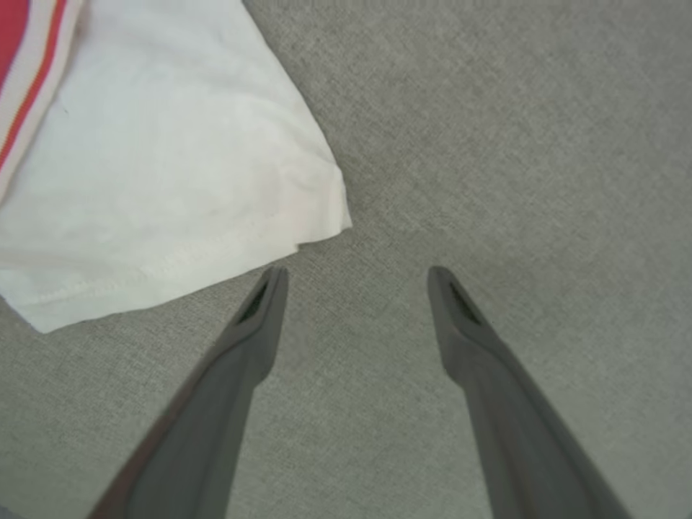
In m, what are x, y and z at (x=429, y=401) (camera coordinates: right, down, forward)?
(0.042, 0.071, 0.174)

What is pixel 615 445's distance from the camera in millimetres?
201

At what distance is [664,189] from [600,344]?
0.084m

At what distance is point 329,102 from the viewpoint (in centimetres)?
13.4

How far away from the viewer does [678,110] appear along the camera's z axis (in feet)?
0.514

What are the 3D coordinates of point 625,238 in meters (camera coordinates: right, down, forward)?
(0.137, -0.010, 0.166)

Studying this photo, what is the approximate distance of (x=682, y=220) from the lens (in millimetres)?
170

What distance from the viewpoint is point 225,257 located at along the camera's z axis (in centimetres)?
14.1

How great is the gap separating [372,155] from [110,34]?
0.335ft

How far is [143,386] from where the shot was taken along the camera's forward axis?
0.158 meters

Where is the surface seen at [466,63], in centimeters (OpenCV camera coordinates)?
(4.8, -7.9, 13.7)

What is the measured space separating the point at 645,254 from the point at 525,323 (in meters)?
0.072

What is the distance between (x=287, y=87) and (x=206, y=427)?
0.369 ft

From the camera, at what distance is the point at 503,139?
14.6cm

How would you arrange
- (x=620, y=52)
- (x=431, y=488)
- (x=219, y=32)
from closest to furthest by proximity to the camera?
1. (x=219, y=32)
2. (x=620, y=52)
3. (x=431, y=488)

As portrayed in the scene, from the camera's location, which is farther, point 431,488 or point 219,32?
point 431,488

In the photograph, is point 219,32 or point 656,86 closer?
point 219,32

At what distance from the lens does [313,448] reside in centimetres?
17.5

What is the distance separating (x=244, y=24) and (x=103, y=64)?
0.171ft

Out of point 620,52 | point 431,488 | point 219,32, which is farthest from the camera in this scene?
point 431,488

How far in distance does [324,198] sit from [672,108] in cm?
17.1

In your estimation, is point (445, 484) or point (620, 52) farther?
point (445, 484)

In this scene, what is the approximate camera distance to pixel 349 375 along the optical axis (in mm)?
164
